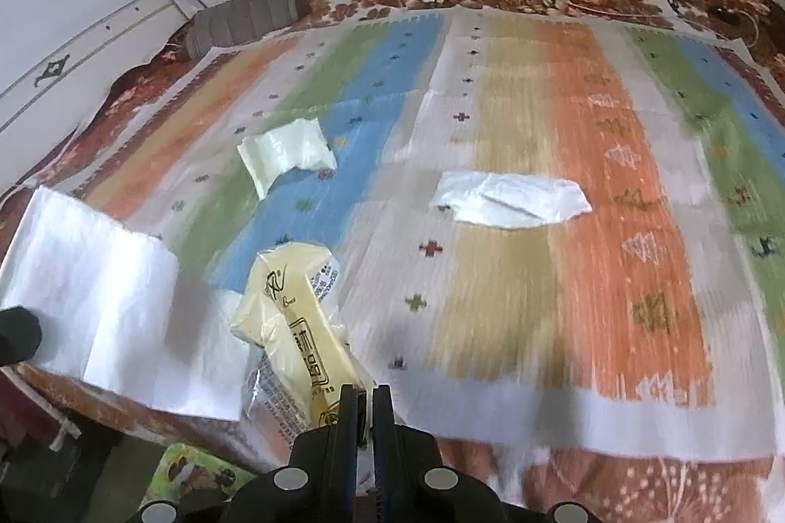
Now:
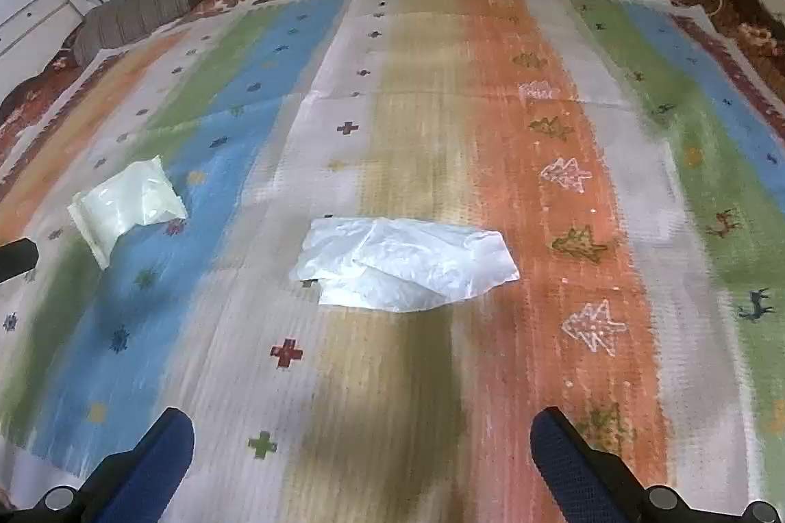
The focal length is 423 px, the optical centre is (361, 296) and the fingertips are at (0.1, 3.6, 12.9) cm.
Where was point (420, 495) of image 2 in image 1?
[534, 331]
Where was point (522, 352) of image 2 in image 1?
[596, 257]
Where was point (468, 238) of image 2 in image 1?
[556, 185]
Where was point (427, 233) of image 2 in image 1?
[526, 182]
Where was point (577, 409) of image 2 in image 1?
[635, 295]
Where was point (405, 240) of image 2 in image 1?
[512, 185]
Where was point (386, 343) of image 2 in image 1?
[502, 246]
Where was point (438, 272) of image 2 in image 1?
[536, 204]
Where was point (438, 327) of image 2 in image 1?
[537, 238]
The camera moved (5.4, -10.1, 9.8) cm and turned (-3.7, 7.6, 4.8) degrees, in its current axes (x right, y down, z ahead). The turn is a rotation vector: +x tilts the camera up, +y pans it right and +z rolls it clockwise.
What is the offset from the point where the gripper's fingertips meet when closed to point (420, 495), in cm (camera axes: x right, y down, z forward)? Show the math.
In image 1: (534, 331)
Lens distortion: too large to triangulate
Depth ≈ 19.4 cm
Right of the camera ≈ 3.0 cm
Down from the camera ≈ 10.0 cm
Offset = (right, down, depth) − fingertips = (3.0, 10.0, 19.4) − (0.1, 3.6, 12.9) = (2.9, 6.4, 6.5) cm
Between the fingers? no
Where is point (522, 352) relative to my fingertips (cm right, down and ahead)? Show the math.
In image 1: (596, 257)
Lens distortion: too large to triangulate
Depth ≈ 23.3 cm
Right of the camera ≈ 9.5 cm
Down from the camera ≈ 3.3 cm
Offset = (right, down, depth) − fingertips = (9.5, 3.3, 23.3) − (0.1, 3.6, 12.9) = (9.4, -0.3, 10.4) cm
Between the fingers? no
